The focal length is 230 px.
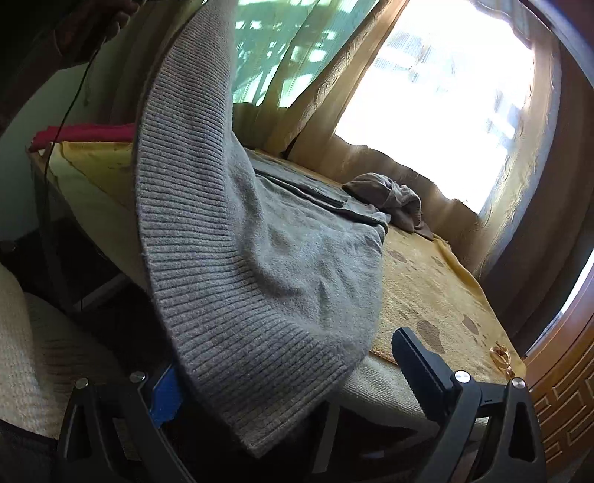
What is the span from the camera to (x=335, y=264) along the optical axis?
0.21 meters

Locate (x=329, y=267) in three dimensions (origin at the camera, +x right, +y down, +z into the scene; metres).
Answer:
(0.027, 0.008, 0.200)

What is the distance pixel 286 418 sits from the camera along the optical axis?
8.4 centimetres

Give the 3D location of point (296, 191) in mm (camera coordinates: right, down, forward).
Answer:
(-5, -114, 378)

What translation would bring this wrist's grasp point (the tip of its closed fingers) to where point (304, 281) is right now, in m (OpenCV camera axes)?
(0.003, -0.019, 0.035)

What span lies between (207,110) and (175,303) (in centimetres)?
11.5

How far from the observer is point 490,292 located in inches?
24.02

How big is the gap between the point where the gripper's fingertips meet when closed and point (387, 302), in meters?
0.12

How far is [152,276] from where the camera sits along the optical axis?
3.27 inches

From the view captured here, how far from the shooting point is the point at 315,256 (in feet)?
0.67

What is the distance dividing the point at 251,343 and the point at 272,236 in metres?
0.11

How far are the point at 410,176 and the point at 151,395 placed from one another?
806mm

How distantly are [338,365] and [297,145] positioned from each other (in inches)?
28.55

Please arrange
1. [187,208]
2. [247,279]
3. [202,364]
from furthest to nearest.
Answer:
1. [247,279]
2. [187,208]
3. [202,364]

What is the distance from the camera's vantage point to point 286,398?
9.0 cm

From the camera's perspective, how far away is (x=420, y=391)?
0.226 ft

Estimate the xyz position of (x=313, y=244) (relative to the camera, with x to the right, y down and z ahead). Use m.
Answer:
(0.014, -0.013, 0.223)

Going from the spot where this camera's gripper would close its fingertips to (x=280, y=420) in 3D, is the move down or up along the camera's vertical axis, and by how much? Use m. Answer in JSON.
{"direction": "down", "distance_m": 0.036}

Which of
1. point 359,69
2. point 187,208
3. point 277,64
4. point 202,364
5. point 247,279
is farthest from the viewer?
point 277,64

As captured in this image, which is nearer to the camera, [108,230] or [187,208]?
[187,208]

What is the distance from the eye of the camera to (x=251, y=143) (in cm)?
73.4

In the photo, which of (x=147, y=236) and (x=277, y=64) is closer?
(x=147, y=236)

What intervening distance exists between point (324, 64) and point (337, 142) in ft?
0.95

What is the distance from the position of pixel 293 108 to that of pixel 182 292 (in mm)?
677

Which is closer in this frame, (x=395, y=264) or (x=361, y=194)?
(x=395, y=264)

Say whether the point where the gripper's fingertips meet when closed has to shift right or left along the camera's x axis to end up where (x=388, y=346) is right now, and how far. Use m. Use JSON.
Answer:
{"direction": "right", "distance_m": 0.066}

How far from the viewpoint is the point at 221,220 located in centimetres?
13.0
